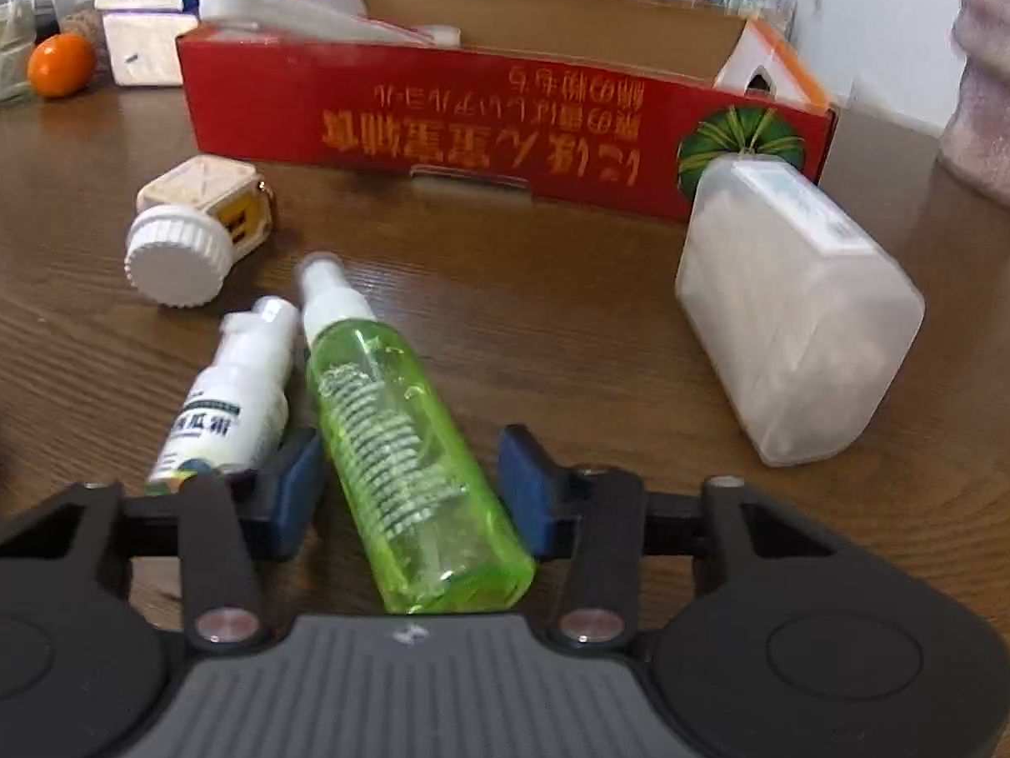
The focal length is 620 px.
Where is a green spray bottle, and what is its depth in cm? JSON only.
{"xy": [436, 532], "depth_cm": 10.4}
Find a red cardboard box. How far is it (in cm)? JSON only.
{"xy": [570, 92], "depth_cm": 24.9}
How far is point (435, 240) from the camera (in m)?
0.262
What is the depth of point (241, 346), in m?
0.173
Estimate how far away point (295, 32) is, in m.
0.262
